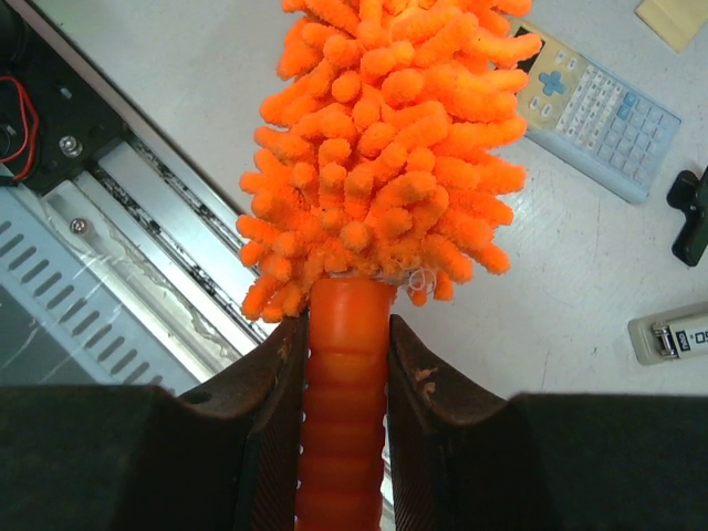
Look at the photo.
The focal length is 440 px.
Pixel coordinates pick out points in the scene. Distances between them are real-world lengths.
Any idea how far point x=491, y=41 is from point x=313, y=488? A rough figure will do. Around 13 cm
Report the depth value at point x=415, y=368. A rough figure will do. Around 10 cm
How far away from the viewer does point x=280, y=333 sit? A rough figure will do. Around 12 cm
Please estimate how far point x=280, y=333 lies from point x=630, y=35. A rough figure will do. Around 40 cm
How far does point x=491, y=41 lie from the point of view of this shot? A rough figure will do. Around 12 cm
Range to point x=138, y=404? A rough figure will do. Around 3 cm
